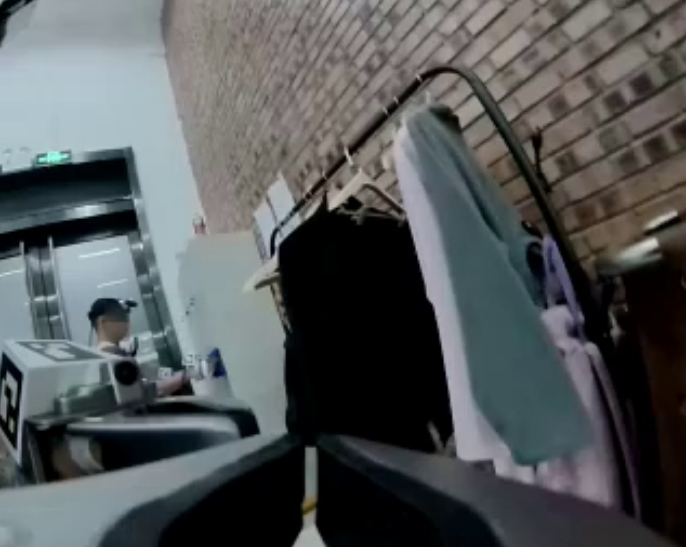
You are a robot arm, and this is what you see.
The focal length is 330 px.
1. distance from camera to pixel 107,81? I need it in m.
2.585 metres.
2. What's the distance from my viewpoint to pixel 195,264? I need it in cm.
178.2 centimetres.
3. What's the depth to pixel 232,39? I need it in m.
1.731 metres.
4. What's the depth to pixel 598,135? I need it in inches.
23.2 inches.
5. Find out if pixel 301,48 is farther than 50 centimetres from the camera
Yes.
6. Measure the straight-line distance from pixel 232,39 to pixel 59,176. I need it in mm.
2012 millimetres.
